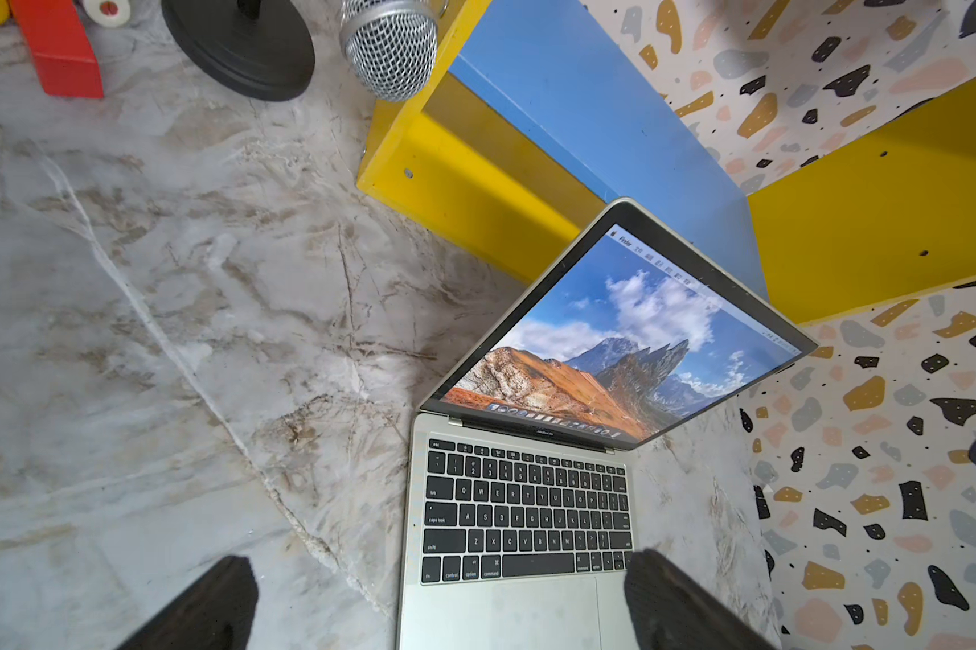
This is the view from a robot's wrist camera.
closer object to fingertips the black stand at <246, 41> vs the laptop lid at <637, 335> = the laptop lid
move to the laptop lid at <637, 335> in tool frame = right 0.141 m; down 0.025 m; forward 0.191 m
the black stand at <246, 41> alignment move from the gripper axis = left 0.152 m; up 0.158 m
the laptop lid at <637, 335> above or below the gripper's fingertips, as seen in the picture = above
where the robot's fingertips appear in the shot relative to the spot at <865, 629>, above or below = above
